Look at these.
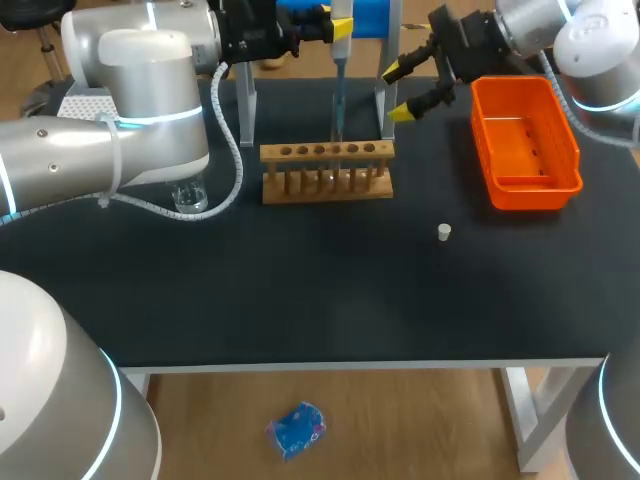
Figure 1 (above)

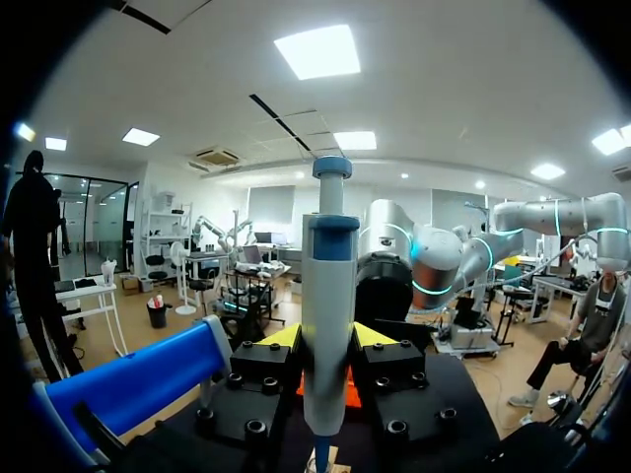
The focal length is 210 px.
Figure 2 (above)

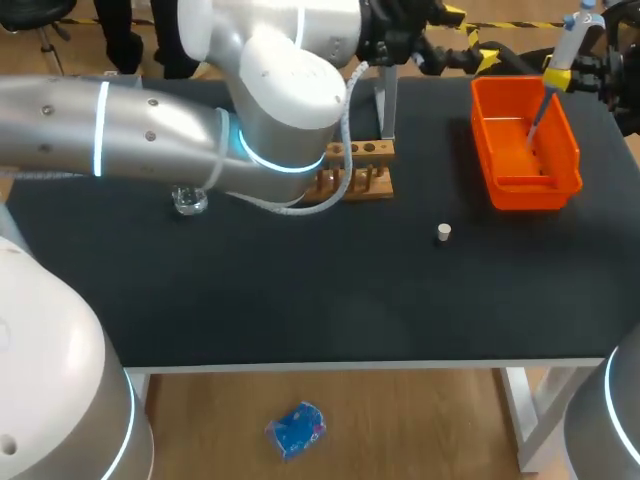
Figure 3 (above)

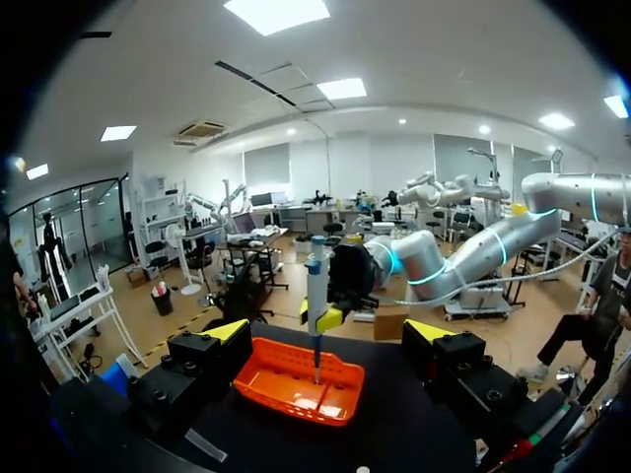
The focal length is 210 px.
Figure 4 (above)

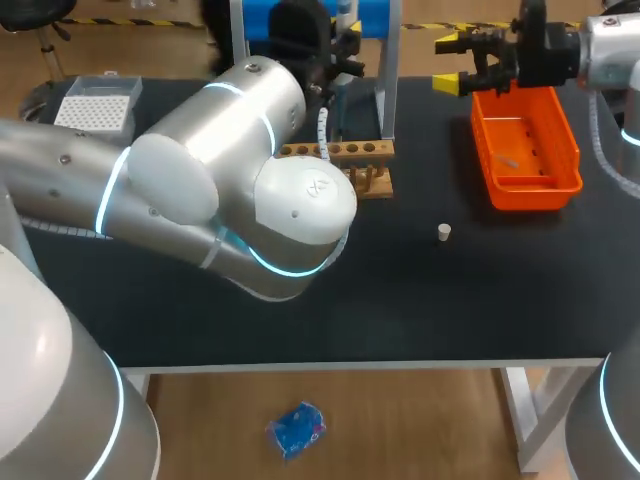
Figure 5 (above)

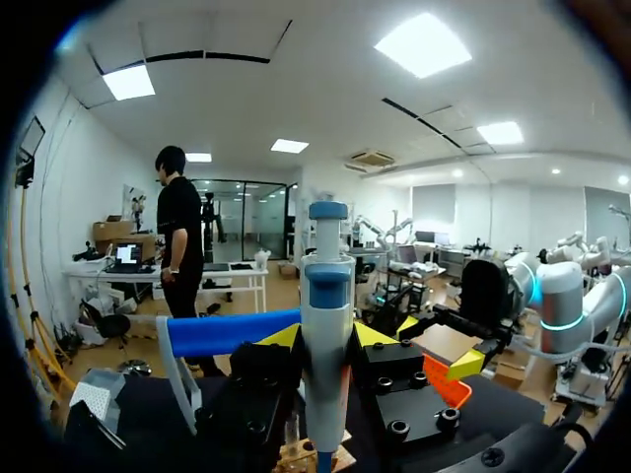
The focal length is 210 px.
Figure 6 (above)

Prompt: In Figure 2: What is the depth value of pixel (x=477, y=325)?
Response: The estimated depth of pixel (x=477, y=325) from the camera is 5.4 feet.

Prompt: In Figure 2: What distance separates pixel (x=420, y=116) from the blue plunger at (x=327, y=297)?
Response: The actual distance between pixel (x=420, y=116) and the blue plunger at (x=327, y=297) is close to 8.7 feet.

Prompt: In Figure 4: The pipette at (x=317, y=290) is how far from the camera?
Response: Seen from the camera, the pipette at (x=317, y=290) lies at a depth of 0.9 feet.

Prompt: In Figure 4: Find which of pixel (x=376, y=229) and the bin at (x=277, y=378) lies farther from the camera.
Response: In terms of distance to the camera, between pixel (x=376, y=229) and the bin at (x=277, y=378) the larger belongs to pixel (x=376, y=229).

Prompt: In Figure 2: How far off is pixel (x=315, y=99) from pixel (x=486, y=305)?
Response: Taking depth into account, pixel (x=486, y=305) and pixel (x=315, y=99) are 11.1 feet apart.

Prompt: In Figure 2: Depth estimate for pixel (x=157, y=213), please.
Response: Pixel (x=157, y=213) has a depth from the camera of 10.5 feet.

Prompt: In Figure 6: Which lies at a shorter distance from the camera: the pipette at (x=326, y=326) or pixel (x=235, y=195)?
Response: In the depth comparison of the pipette at (x=326, y=326) and pixel (x=235, y=195), the closer one is the pipette at (x=326, y=326).

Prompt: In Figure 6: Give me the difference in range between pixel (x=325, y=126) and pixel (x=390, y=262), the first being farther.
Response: Measured from the camera, pixel (x=325, y=126) sits behind pixel (x=390, y=262) by 2.2 feet.

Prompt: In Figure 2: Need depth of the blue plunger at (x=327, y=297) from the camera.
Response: The estimated depth of the blue plunger at (x=327, y=297) from the camera is 0.3 feet.

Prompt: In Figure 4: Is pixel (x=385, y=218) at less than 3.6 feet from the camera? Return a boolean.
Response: False

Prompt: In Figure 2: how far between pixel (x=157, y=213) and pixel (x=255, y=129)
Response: The vector from pixel (x=157, y=213) to pixel (x=255, y=129) has a length of 8.8 feet.

